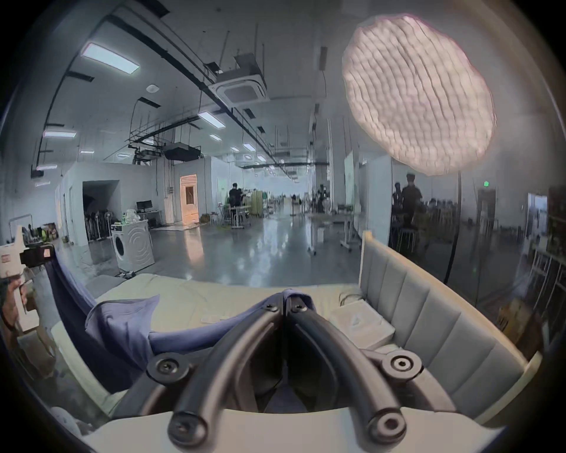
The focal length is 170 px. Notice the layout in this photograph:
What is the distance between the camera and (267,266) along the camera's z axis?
2.707 metres

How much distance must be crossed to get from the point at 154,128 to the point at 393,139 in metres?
8.338

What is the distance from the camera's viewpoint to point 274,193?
7.379 meters

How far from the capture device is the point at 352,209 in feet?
11.827

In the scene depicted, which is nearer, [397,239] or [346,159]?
[397,239]

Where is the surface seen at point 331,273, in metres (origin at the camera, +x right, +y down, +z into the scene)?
(0.711, 0.682, 2.354)

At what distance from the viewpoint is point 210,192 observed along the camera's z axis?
22.034 feet

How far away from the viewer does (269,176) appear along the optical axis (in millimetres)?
7285

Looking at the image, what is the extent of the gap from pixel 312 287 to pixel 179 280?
1.080 m

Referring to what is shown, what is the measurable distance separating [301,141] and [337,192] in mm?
3433

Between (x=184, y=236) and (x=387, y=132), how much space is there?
5567 mm

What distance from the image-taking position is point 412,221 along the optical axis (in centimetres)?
339.3

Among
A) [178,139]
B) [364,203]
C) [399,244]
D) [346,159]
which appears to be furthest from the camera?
[178,139]

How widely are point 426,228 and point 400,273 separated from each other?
173.24 inches

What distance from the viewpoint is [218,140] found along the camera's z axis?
22.174 ft

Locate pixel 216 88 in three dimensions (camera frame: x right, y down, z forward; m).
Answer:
(-1.259, -2.643, 2.317)

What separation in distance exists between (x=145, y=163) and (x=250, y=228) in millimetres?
6185

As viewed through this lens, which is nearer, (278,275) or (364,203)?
(278,275)

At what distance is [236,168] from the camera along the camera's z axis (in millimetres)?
7253

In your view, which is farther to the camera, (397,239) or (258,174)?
(258,174)

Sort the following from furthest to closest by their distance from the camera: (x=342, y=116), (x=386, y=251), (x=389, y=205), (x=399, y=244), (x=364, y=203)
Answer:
(x=342, y=116) → (x=364, y=203) → (x=399, y=244) → (x=389, y=205) → (x=386, y=251)

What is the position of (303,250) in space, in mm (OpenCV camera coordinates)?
(435, 487, 3471)

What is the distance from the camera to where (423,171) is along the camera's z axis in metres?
0.720
